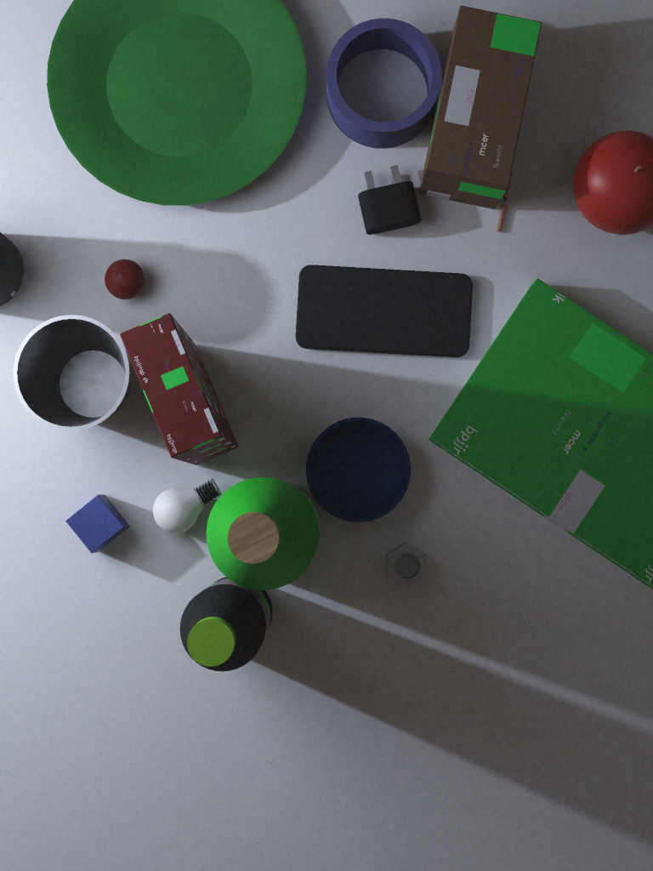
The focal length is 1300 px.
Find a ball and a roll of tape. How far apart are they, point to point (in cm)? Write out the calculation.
Ball: at (124, 279), depth ≈ 103.6 cm
Roll of tape: at (389, 40), depth ≈ 105.7 cm
Offset in the image plane ≈ 29.0 cm
Depth offset = 105.7 - 103.6 = 2.1 cm
Distance = √(offset in the image plane² + depth offset²) = √(29.0² + 2.1²) = 29.1 cm
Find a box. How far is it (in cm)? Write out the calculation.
Pixel: (479, 107)
Edges: (461, 201), (499, 14)
Apparent size = √((499 - 461)² + (201 - 14)²) = 191 px
True size ≈ 14.8 cm
Distance from the camera = focal length × true size / apparent size = 1300 × 14.8 / 191 = 100.7 cm
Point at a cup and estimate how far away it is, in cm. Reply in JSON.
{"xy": [71, 372], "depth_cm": 106.0}
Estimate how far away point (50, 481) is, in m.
1.060
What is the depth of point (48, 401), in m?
1.021
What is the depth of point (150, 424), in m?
1.062
